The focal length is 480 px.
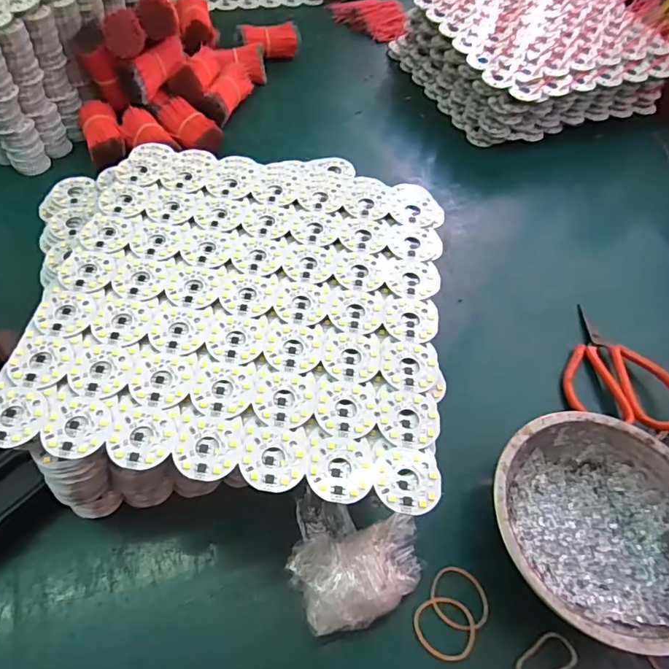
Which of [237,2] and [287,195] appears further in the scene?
[237,2]

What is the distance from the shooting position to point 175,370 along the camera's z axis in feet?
0.777

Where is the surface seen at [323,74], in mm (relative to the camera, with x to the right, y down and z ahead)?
(-15, -305, 584)

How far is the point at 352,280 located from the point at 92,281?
147 millimetres

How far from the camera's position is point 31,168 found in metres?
0.438

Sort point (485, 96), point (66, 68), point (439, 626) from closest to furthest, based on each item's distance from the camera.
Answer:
point (439, 626), point (66, 68), point (485, 96)

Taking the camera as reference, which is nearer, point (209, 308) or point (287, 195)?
point (209, 308)

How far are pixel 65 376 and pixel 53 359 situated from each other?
12 mm

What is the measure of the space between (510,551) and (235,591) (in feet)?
0.513

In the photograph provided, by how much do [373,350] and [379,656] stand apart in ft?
0.553

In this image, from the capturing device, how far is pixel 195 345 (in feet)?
0.811

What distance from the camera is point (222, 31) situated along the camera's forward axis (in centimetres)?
64.8

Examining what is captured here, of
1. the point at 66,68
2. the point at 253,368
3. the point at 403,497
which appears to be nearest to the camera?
the point at 403,497

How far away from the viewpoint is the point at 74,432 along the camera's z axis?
0.212 m

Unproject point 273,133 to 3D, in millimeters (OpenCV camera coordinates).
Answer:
(-66, -210, 513)

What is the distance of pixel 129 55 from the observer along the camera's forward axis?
440mm

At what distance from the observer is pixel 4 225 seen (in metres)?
0.431

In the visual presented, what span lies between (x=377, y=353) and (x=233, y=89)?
382 millimetres

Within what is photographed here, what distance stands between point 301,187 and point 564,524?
0.273 meters

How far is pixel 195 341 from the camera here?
24.9 centimetres

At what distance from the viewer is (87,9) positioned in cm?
44.0

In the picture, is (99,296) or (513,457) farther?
(513,457)

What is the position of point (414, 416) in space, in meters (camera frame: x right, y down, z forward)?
(0.039, 0.041, 0.242)
